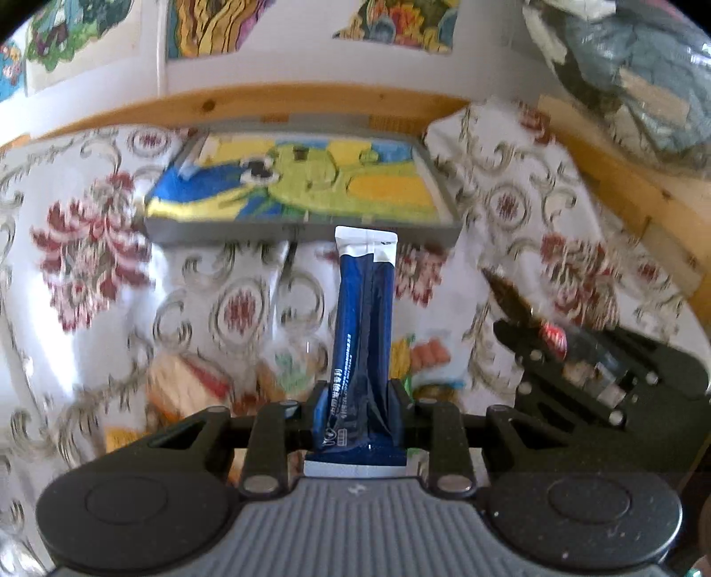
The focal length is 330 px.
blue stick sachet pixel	(362,337)
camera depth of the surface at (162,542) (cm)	3.7
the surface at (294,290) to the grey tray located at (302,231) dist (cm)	6.2
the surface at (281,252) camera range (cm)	33.7
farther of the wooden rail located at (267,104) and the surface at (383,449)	wooden rail located at (267,104)
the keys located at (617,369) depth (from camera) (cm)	No keys in view
